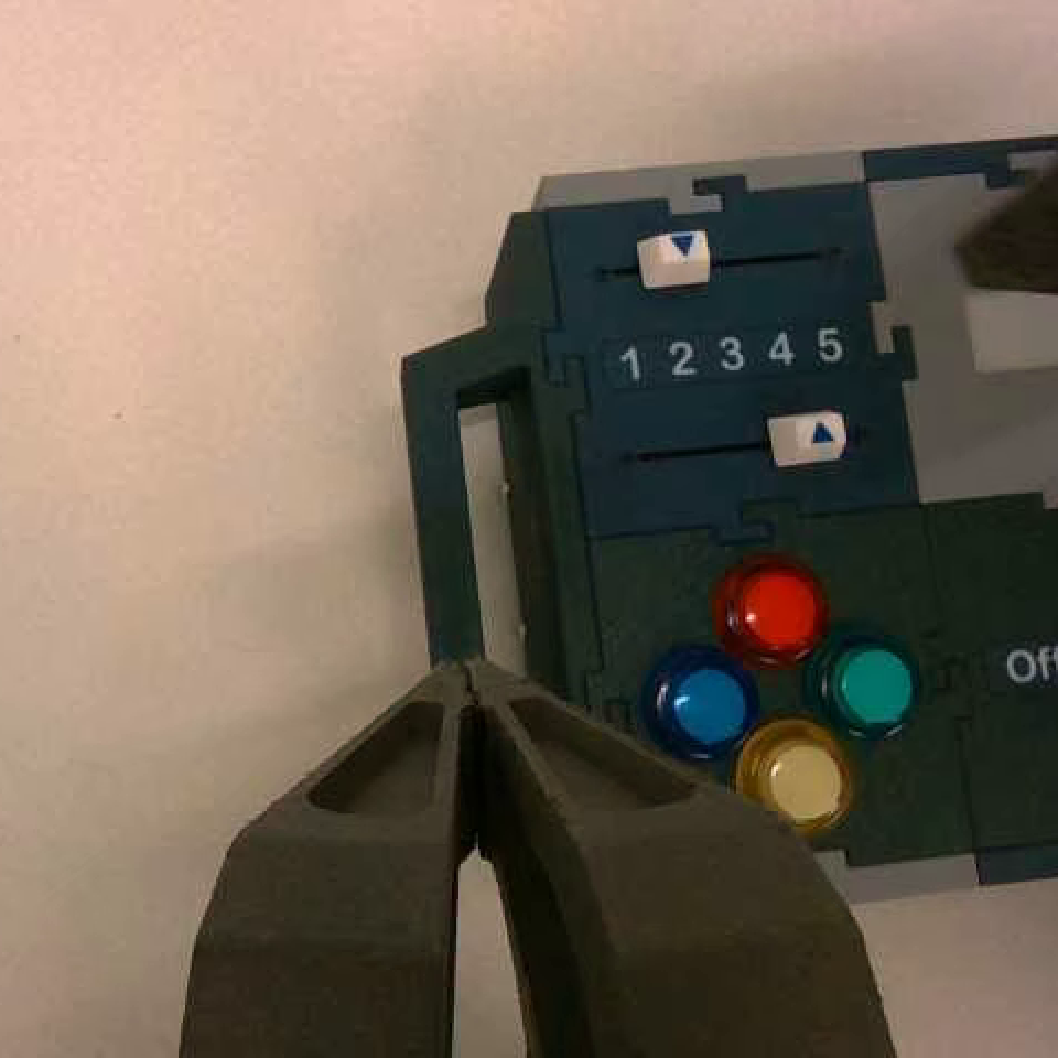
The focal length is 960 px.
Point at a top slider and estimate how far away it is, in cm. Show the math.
Pixel: (675, 258)
Endpoints: (637, 263), (710, 257)
Apparent size = √((710 - 637)² + (263 - 257)²) = 73 px
Actual size ≈ 2.0 cm
Distance from the camera = focal length · actual size / apparent size = 960 · 2.0 / 73 = 26.3 cm
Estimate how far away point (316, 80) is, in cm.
38.1
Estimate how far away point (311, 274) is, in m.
0.372
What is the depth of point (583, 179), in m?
0.287
